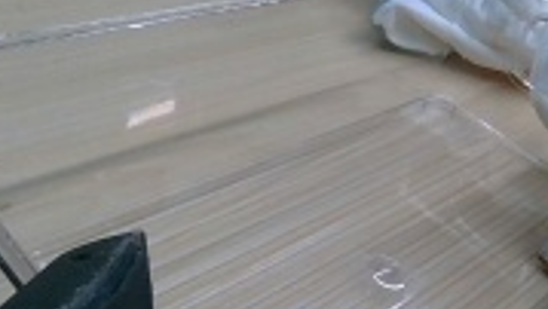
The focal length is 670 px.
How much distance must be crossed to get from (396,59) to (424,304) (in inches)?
7.46

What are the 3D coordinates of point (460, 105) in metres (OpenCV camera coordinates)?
(0.105, -0.027, 0.366)

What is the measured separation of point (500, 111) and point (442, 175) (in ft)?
0.27

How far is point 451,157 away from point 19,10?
0.765 ft

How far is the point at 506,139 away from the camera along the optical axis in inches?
13.59

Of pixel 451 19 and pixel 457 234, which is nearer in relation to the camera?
pixel 457 234

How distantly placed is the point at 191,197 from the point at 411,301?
97 mm

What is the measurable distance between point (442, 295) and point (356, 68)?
0.546 feet

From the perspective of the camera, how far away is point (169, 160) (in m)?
0.29

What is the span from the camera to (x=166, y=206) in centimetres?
26.5

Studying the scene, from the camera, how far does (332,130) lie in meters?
0.33

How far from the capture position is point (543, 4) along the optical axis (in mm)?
349

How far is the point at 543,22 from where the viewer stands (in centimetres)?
33.8

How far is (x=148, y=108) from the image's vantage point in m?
0.32

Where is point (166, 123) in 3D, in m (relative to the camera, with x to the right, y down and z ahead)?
(-0.047, -0.013, 0.309)

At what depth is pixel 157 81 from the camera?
33.5 cm

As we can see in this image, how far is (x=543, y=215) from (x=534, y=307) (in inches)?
2.45

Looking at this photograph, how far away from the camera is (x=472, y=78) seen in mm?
395

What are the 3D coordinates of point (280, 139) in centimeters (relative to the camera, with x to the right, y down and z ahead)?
(0.4, -0.7, 31.2)
